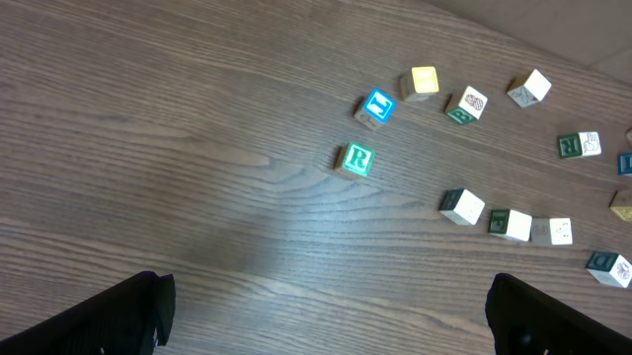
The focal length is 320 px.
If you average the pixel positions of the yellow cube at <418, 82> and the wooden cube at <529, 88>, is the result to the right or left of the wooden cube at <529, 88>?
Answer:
left
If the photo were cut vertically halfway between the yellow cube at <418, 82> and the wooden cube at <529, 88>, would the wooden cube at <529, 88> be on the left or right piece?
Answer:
right
